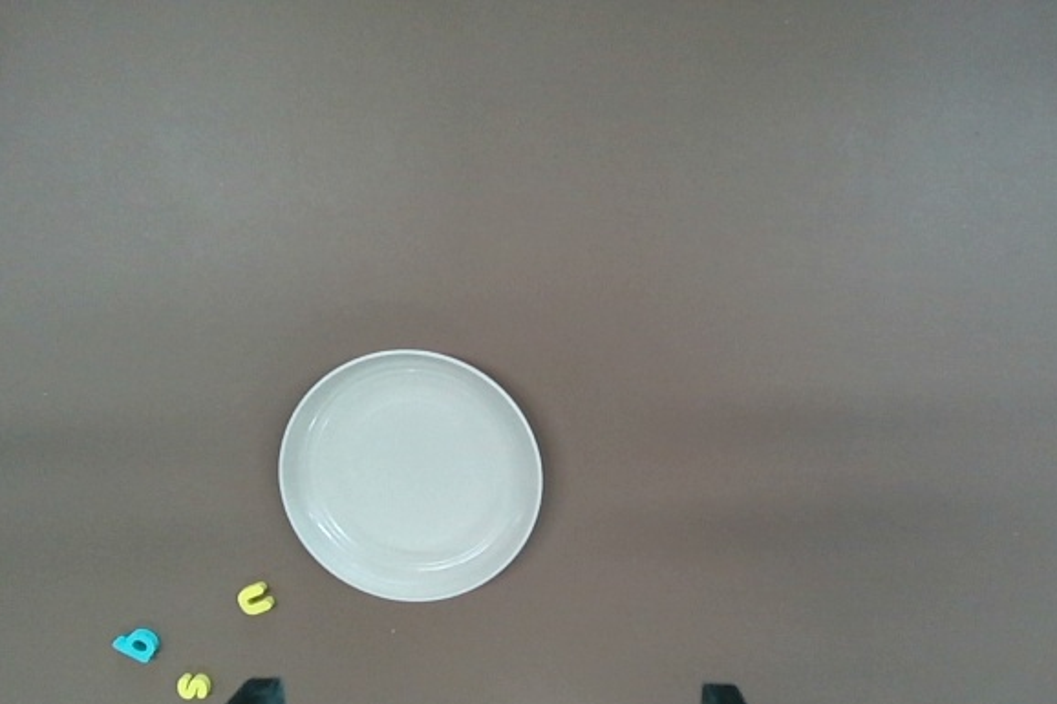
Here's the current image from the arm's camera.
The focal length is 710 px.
The plate sits 21.8 in from the camera.
To fit around the plate, the fingers should spread 7.8 in.
